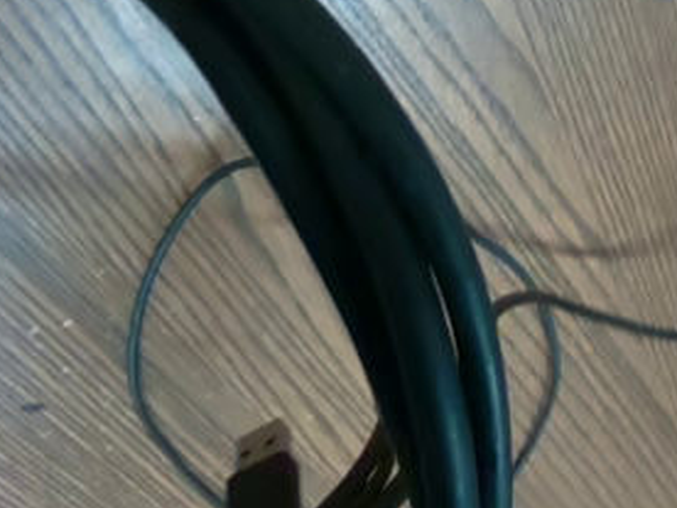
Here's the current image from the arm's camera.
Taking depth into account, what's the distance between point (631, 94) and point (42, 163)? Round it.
It's about 0.24 m.
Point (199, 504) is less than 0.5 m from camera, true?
Yes.
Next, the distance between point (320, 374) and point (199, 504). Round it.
Estimated: 0.08 m.
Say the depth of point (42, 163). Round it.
Point (42, 163) sits about 0.28 m away.
